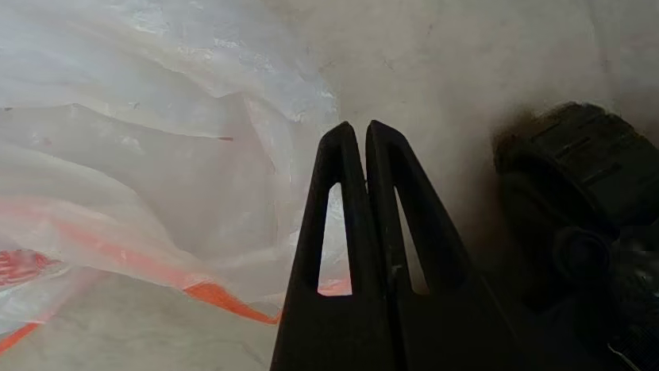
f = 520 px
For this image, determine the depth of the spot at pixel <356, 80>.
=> 15.1in
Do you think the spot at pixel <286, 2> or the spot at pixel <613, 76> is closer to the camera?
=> The spot at pixel <286, 2>
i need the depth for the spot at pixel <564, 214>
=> 13.2in
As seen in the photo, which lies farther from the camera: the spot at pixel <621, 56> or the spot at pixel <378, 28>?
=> The spot at pixel <621, 56>
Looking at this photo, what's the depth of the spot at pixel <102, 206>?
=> 7.9in
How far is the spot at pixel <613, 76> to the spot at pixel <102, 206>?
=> 18.2in
